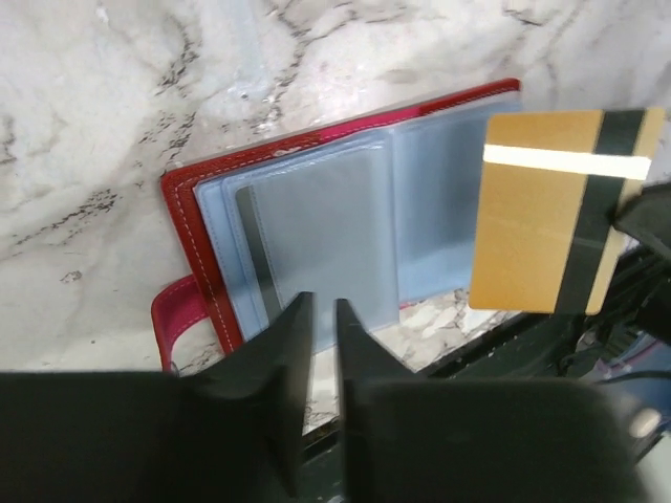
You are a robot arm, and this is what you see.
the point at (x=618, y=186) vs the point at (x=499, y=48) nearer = The point at (x=618, y=186)
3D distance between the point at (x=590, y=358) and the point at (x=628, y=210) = 313 mm
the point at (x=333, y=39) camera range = 138 mm
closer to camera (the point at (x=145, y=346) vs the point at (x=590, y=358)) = The point at (x=145, y=346)
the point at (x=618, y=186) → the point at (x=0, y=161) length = 194 mm
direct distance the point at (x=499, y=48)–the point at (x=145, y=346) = 191 mm
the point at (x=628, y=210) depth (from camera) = 143 mm
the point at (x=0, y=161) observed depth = 111 mm
